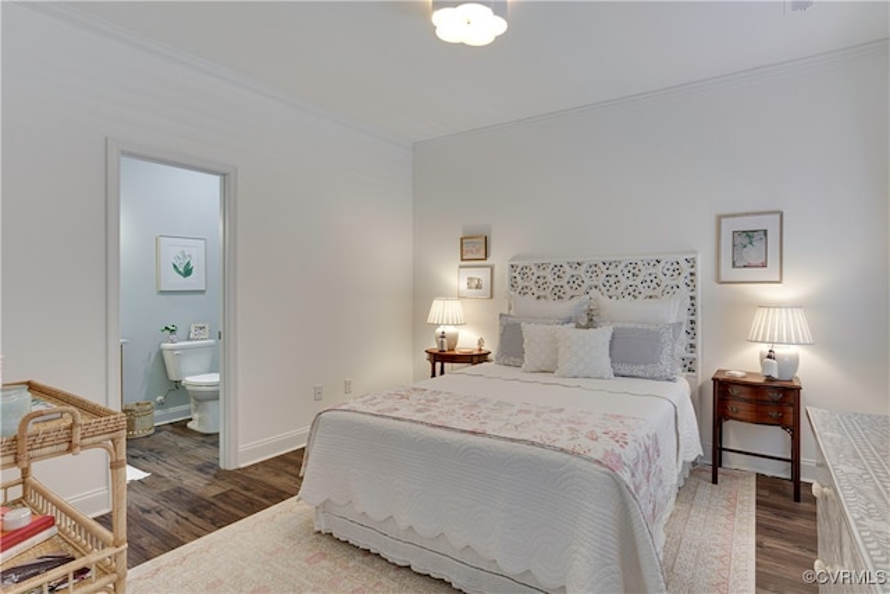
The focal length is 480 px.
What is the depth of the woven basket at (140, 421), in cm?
405.7
